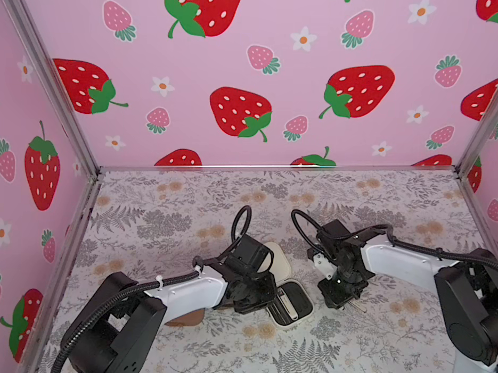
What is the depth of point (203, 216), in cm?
111.6
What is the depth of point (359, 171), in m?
1.230
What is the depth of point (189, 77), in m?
1.031
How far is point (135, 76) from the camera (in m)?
1.022
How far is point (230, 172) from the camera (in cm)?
123.1
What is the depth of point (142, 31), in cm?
93.8
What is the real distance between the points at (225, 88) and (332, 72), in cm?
28.7
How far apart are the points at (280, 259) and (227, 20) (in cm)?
59.5
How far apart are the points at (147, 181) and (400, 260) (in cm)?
83.7
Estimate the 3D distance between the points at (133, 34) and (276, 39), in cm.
34.7
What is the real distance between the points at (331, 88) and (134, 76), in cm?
52.6
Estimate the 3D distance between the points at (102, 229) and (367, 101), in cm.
82.6
